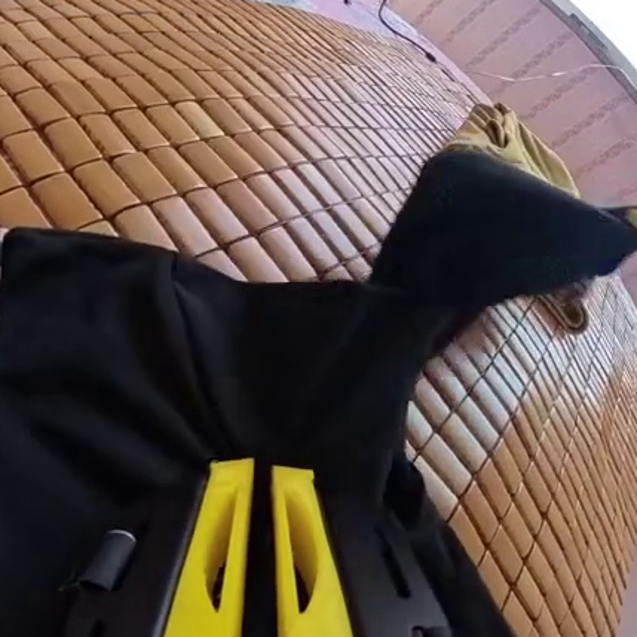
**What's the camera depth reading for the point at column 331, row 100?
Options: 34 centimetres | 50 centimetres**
50 centimetres

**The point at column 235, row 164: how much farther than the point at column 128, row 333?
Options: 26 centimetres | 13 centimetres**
13 centimetres

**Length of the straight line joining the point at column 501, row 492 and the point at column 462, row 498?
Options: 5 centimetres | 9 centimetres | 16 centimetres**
5 centimetres

